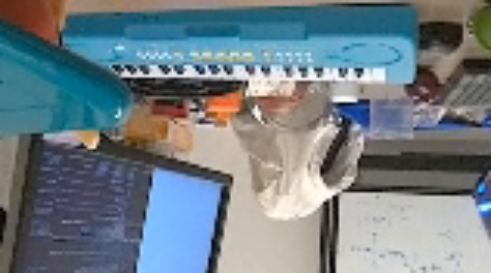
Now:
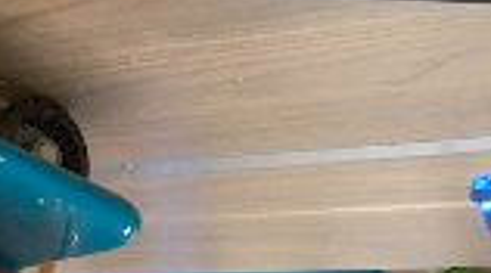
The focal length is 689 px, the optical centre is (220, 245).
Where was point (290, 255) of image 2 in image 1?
out of view
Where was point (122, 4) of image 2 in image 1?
out of view
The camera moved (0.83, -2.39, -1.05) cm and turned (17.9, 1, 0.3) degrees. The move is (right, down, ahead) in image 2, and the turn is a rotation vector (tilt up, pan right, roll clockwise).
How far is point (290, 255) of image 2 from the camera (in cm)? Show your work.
Match in image 1: out of view, so can't triangulate
Depth by eye ≈ 63.1 cm
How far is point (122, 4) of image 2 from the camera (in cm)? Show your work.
Match in image 1: out of view, so can't triangulate
Depth by eye ≈ 28.5 cm
